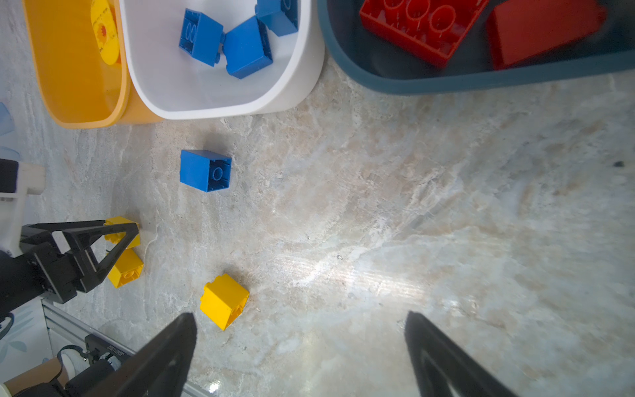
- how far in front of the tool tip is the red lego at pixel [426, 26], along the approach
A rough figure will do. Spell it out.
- ten centimetres
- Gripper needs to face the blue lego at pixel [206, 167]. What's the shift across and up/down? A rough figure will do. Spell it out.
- nine centimetres to the left, two centimetres up
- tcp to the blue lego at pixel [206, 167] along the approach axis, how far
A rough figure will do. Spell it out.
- fourteen centimetres
